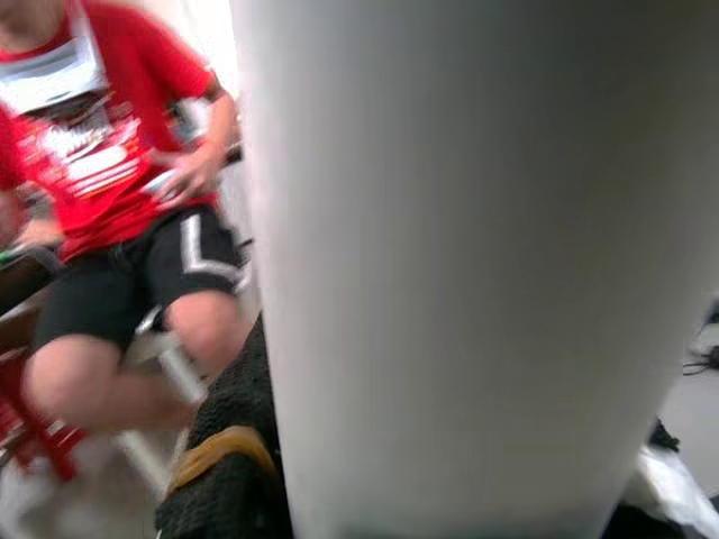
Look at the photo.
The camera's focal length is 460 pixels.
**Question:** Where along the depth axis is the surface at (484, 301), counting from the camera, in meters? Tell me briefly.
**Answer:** The distance from the camera to the surface at (484, 301) is 0.049 m.

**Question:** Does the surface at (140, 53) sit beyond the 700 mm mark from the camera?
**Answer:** yes

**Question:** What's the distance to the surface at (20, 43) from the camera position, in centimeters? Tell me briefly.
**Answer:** From the viewpoint of this photo, the surface at (20, 43) is 85.1 cm away.

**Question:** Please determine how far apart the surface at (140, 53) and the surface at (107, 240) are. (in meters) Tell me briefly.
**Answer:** The surface at (140, 53) and the surface at (107, 240) are 0.390 m apart.

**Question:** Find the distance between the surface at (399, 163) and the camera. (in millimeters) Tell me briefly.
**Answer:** From the lens, the surface at (399, 163) is about 44 mm away.

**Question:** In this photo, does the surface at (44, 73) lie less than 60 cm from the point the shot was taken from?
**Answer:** no

